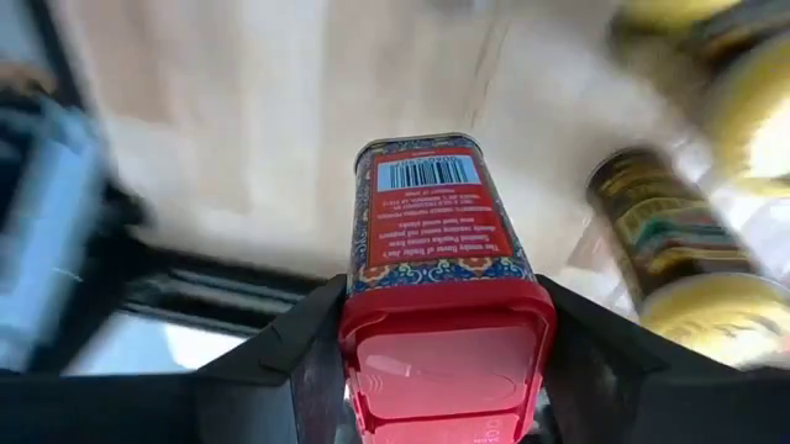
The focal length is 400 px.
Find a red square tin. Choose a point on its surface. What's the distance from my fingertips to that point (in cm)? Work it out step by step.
Where the fingertips would meet: pixel (440, 292), depth ≈ 10.9 cm
Red square tin: pixel (432, 210), depth ≈ 10.4 cm
Forward = object depth − fingertip depth = 10.4 − 10.9 = -0.5 cm
Right of the fingertips ≈ -0.3 cm
Down from the fingertips ≈ -2.2 cm
Straight-line distance = √(forward² + right² + down²) = √((-0.5)² + (-0.3)² + (-2.2)²) = 2.3 cm
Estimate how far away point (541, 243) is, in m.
0.272
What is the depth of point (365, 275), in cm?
8.9
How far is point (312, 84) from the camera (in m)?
0.219
